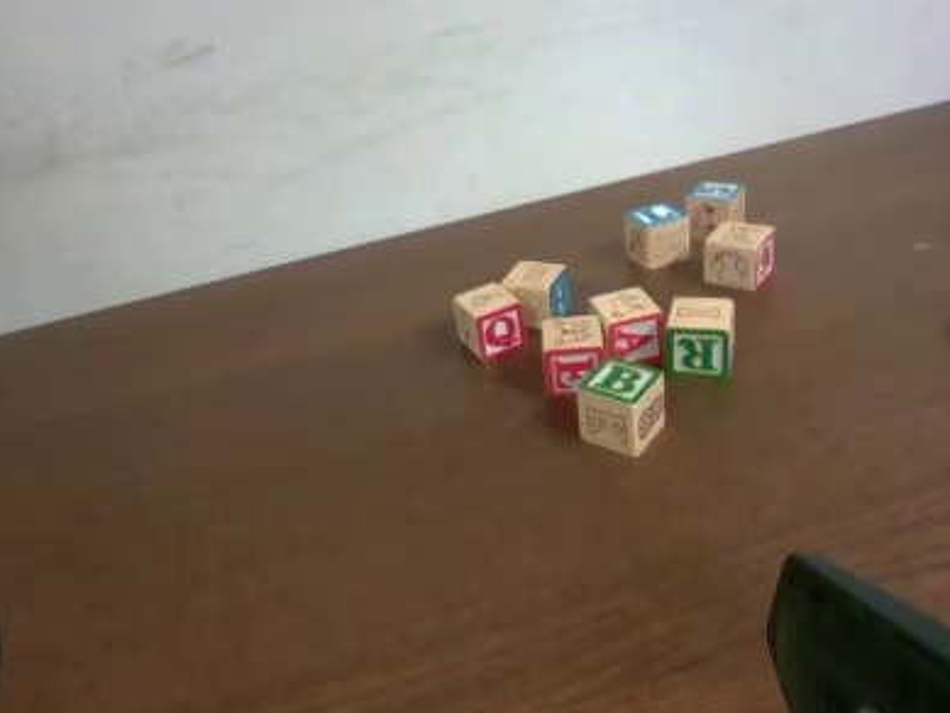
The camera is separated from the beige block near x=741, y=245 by forty-five centimetres.
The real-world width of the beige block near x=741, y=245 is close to four centimetres.
